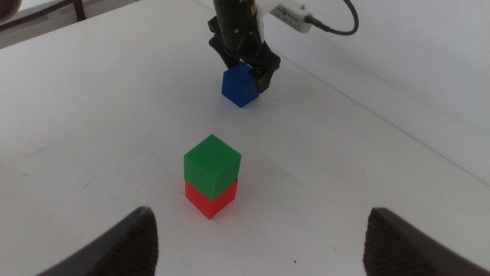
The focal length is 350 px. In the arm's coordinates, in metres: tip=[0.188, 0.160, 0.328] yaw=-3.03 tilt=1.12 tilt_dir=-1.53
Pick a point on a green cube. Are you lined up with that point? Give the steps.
Green cube: pixel (211, 160)
Going straight down, the gripper lands: below the image
Offset right in the image ≈ -0.017 m
Offset up in the image ≈ 0.206 m
Image right, in the arm's axes = (cos(yaw), sin(yaw)) = (cos(-3.03), sin(-3.03)) = (-0.994, -0.111)
Image up, in the arm's axes = (-sin(yaw), cos(yaw)) = (0.111, -0.994)
Move = offset right × image right + offset up × image up = -0.017 × (-0.994, -0.111) + 0.206 × (0.111, -0.994) = (0.040, -0.203) m
Goal = tip + move = (0.188, 0.160) + (0.040, -0.203) = (0.228, -0.043) m
Distance to move = √(0.040² + (-0.203)²) = 0.207 m
Lined up (within 0.02 m)? 0.207 ≥ 0.02, so no
